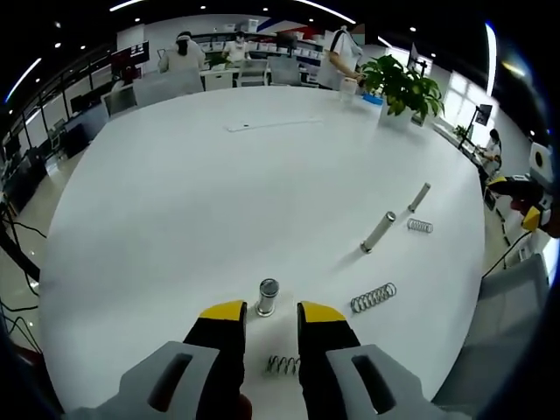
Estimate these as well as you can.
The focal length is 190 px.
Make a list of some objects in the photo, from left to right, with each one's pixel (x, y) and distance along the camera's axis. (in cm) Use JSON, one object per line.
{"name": "gray office chair", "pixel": [157, 87], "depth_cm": 70.6}
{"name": "gray office chair", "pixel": [252, 73], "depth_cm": 214.9}
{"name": "metal cylinder", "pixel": [269, 289], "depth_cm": 10.3}
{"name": "metal spring", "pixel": [276, 365], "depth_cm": 11.3}
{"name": "gray office chair", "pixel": [283, 70], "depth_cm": 173.8}
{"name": "metal spring", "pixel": [358, 304], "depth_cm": 15.2}
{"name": "blue object", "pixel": [375, 101], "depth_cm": 104.5}
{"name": "metal cylinder", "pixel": [388, 219], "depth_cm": 15.3}
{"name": "metal spring", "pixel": [415, 224], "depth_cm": 22.6}
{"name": "metal cylinder", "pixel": [423, 192], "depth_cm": 22.4}

